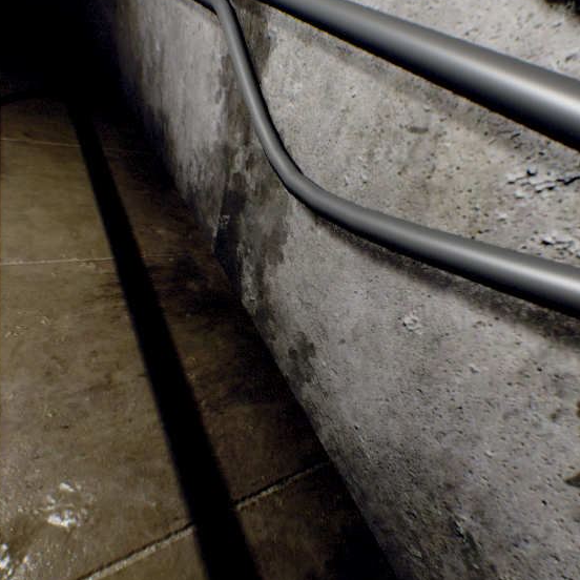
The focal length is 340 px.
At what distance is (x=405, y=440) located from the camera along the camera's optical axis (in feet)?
2.90

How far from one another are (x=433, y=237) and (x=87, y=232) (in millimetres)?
1714

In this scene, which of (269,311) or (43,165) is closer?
(269,311)

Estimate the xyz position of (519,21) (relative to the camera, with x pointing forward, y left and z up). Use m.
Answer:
(0.57, -0.38, 0.44)

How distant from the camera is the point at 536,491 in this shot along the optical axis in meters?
0.62

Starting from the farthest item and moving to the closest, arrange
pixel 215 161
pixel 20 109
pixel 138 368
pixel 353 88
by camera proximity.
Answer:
pixel 20 109, pixel 215 161, pixel 138 368, pixel 353 88

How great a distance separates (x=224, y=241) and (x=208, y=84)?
2.44 feet

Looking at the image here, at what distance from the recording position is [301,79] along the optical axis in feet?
3.53

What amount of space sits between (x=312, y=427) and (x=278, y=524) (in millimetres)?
359

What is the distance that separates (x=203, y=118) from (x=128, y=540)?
5.94 ft

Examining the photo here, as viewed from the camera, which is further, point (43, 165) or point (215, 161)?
point (43, 165)

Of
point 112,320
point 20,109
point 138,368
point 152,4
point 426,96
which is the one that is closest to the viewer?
point 426,96

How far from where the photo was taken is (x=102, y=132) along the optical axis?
266 cm

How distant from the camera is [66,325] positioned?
1.30 m

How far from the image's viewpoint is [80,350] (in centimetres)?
124

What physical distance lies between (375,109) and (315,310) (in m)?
0.61

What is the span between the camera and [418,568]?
89 cm

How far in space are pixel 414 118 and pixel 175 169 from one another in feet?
6.34

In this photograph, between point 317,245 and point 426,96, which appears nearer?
point 426,96

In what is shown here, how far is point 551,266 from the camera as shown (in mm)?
483

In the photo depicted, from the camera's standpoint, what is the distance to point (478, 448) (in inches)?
27.9

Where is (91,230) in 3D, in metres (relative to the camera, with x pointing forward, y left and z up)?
(1.76, 1.02, 0.30)

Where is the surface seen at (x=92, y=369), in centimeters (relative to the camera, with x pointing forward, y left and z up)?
(120, 70, -29)
